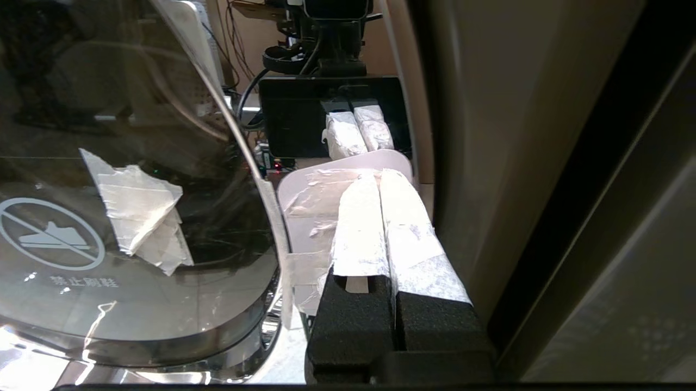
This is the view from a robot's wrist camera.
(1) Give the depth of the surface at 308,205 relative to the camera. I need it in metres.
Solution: Around 0.152m
